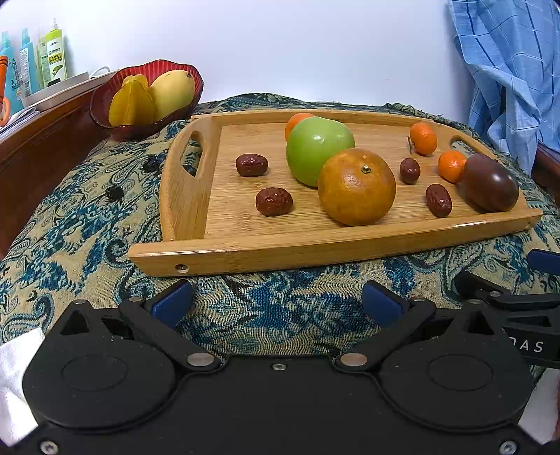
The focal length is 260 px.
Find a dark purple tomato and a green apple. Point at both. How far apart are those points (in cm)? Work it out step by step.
Dark purple tomato: pixel (490, 184), depth ~ 17.5 cm
Green apple: pixel (317, 149), depth ~ 19.5 cm
Gap in the image plane ~ 16.1 cm
Depth gap = 19.5 - 17.5 = 2.0 cm
Total distance = sqrt(gap in the image plane**2 + depth gap**2) = sqrt(16.1**2 + 2.0**2) = 16.2 cm
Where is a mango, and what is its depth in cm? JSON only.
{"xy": [172, 93], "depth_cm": 36.1}
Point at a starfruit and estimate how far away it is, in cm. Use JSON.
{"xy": [131, 102], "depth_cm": 32.3}
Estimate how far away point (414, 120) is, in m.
0.36
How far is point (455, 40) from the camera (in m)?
0.47
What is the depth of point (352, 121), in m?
0.36
